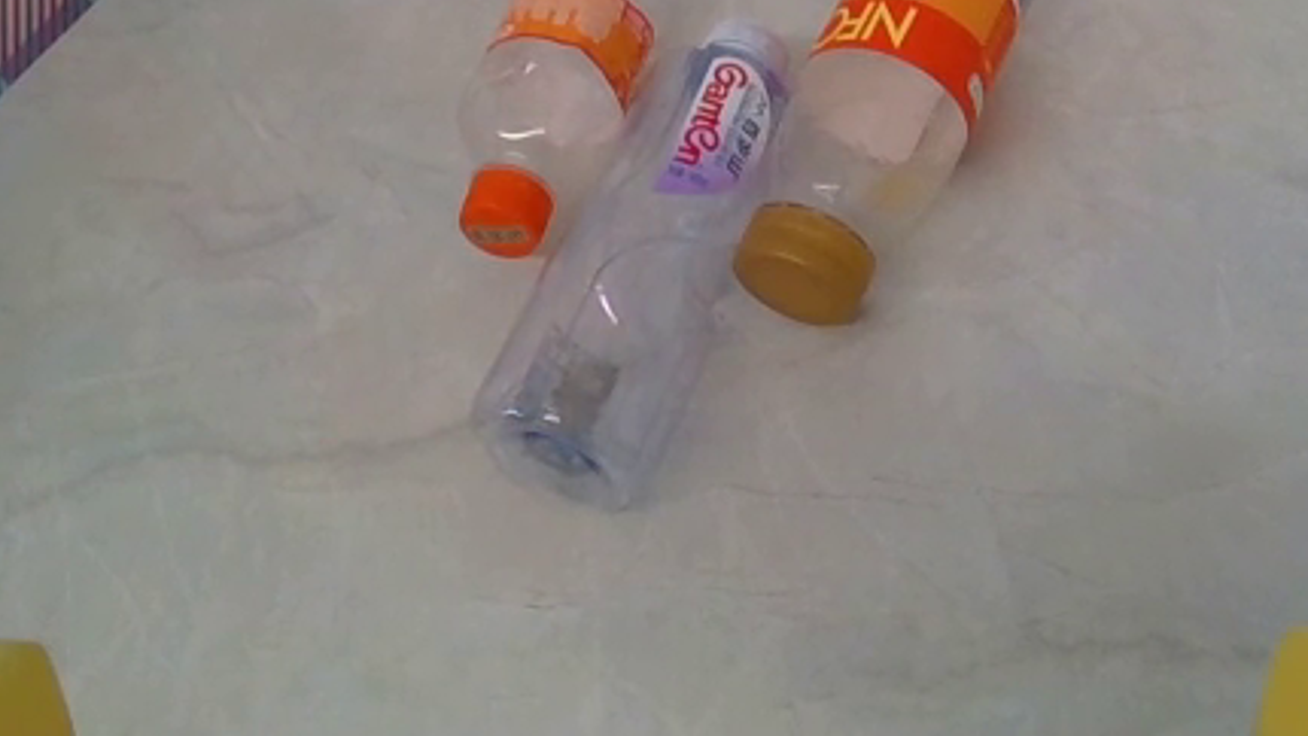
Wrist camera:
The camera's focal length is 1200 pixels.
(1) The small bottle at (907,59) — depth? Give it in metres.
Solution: about 0.370 metres
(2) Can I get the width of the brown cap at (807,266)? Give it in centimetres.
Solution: about 4.0 centimetres
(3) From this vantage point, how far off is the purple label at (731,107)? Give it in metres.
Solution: about 0.389 metres
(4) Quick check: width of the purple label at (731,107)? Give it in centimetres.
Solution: about 2.6 centimetres
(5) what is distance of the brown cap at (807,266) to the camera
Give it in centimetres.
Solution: about 34.9 centimetres
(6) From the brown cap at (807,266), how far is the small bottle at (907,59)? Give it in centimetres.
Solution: about 7.5 centimetres
